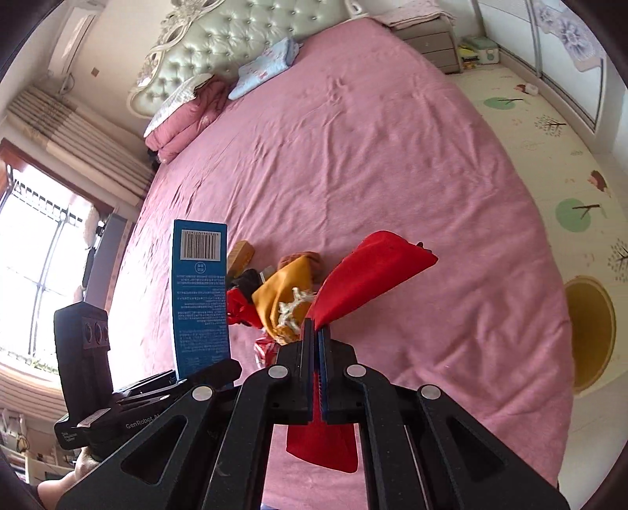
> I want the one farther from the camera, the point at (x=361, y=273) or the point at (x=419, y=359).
The point at (x=419, y=359).
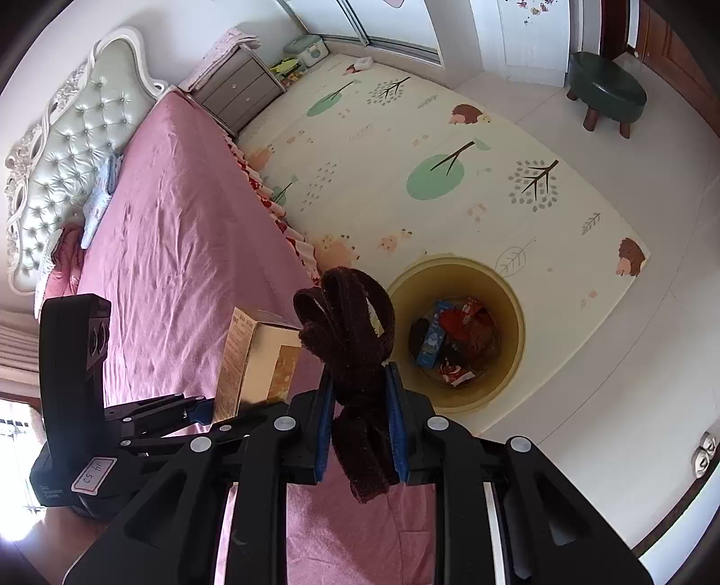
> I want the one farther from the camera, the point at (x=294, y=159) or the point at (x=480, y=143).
The point at (x=294, y=159).
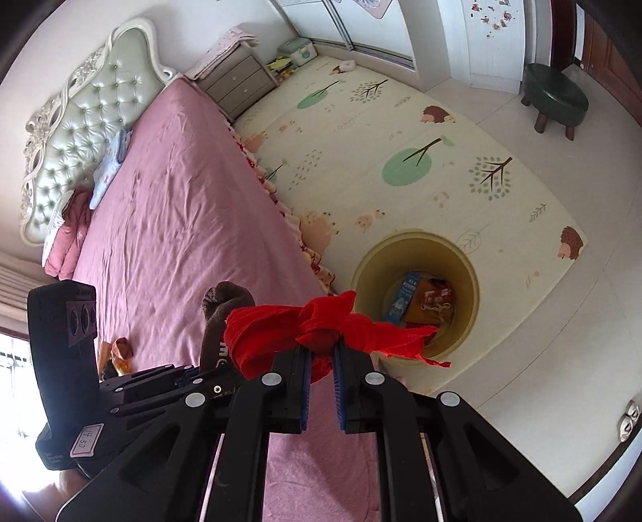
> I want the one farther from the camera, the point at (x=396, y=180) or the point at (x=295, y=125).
The point at (x=295, y=125).
